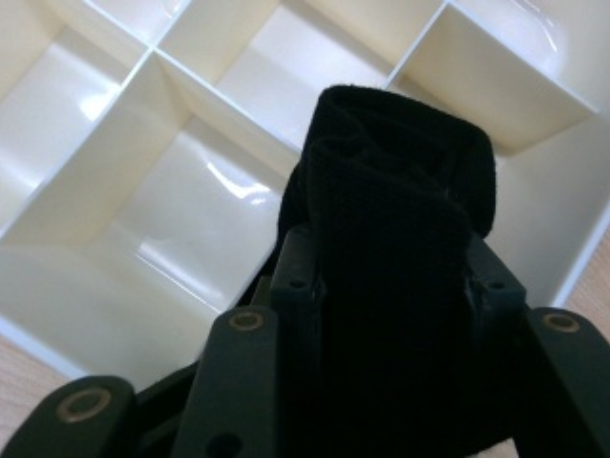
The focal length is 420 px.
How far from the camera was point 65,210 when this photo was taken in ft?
0.407

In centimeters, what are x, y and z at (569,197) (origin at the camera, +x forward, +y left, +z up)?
(10.3, -7.0, 0.8)

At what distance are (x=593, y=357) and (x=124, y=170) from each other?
0.137 metres

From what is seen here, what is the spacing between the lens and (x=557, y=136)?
0.433 feet

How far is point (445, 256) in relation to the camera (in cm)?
7.6

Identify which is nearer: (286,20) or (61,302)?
(61,302)

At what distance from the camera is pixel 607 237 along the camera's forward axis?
6.49 inches

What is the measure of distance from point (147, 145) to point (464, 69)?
110mm

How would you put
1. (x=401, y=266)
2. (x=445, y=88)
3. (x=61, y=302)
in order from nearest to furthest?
(x=401, y=266) < (x=61, y=302) < (x=445, y=88)

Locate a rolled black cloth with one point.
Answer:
(399, 191)

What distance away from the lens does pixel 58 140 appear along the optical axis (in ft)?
0.518

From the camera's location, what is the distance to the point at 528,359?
6.5 cm

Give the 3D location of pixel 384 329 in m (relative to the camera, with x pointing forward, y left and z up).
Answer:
(0.079, -0.015, -0.019)

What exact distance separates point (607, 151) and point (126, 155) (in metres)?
0.138

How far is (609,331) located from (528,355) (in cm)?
13.5

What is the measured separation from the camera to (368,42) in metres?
0.161

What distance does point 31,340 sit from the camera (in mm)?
78

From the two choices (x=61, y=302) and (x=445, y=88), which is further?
(x=445, y=88)
